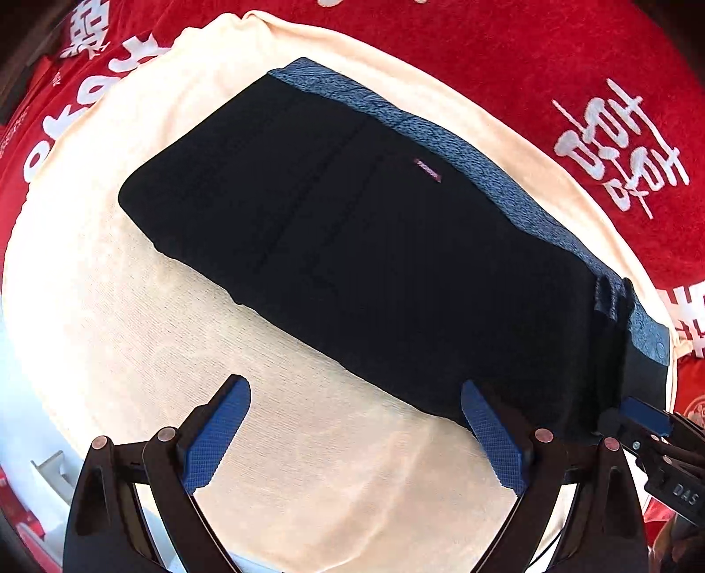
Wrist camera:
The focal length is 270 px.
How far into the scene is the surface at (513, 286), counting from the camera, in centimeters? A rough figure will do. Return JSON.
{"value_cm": 19}
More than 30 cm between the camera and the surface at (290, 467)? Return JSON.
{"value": false}
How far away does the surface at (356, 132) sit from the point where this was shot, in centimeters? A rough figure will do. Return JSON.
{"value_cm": 19}
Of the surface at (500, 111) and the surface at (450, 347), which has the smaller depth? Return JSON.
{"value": "surface at (450, 347)"}
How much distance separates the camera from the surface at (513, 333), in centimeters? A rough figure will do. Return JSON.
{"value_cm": 19}
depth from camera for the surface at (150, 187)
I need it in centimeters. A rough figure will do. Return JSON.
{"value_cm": 15}
